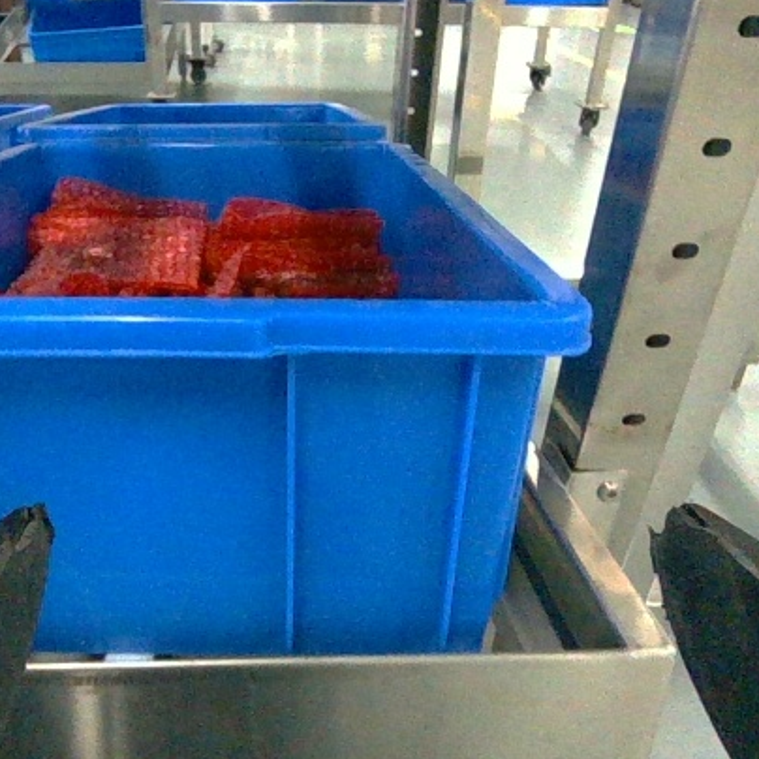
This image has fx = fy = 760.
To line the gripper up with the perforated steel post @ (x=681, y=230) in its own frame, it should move 16.9 cm right and 5.1 cm down.
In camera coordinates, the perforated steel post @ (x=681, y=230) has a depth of 34.2 cm.
